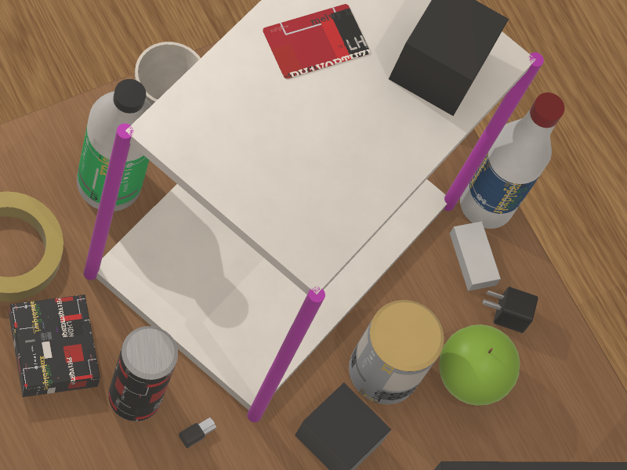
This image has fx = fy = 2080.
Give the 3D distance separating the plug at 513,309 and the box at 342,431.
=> 0.8 feet.
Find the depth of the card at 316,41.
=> 6.1 feet.
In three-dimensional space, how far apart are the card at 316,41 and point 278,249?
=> 0.7 feet.
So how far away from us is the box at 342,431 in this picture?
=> 6.7 feet.
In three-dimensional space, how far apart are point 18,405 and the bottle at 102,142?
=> 0.9 feet.
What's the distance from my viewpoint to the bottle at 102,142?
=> 6.6 feet.
